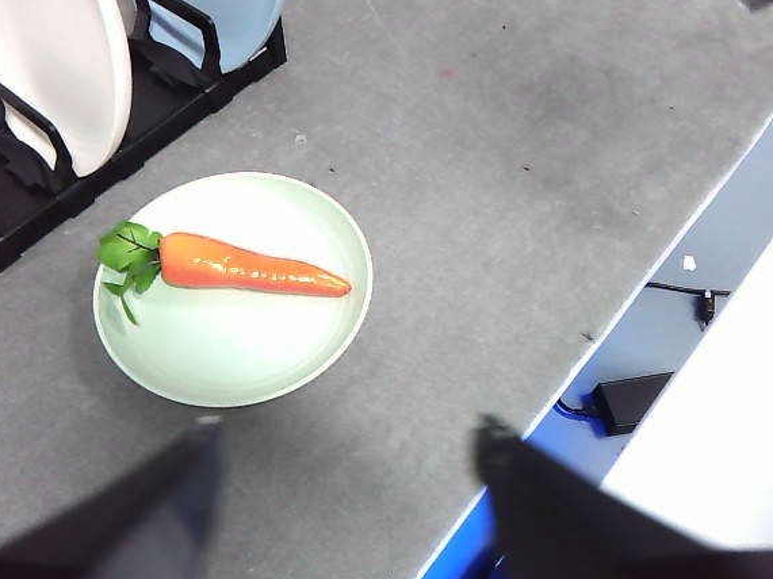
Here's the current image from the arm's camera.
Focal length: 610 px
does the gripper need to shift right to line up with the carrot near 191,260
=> nope
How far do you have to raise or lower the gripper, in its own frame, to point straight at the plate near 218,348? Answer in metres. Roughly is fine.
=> down by 0.11 metres
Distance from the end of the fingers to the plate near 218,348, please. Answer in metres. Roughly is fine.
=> about 0.32 metres
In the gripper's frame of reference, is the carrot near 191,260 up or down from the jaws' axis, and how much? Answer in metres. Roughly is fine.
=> down by 0.05 metres
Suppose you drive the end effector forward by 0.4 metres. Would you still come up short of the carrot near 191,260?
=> nope
